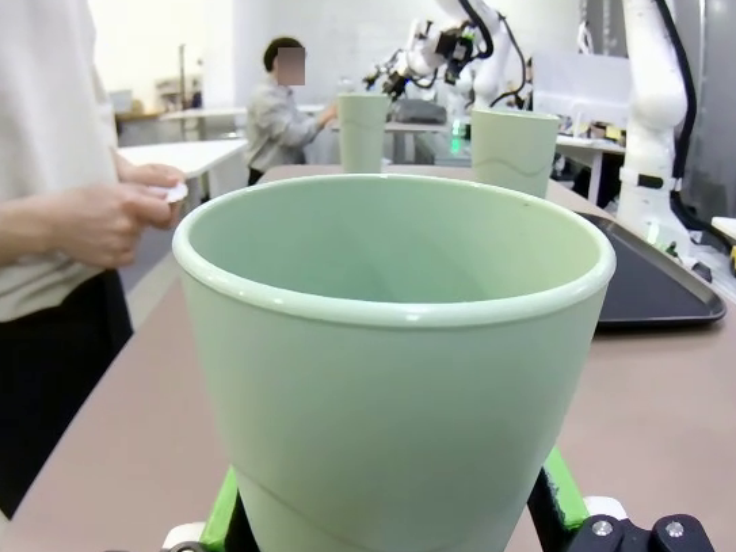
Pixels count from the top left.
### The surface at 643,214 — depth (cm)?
87.9 centimeters

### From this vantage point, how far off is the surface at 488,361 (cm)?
6.2 centimeters

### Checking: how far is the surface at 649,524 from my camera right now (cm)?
19.8 centimeters

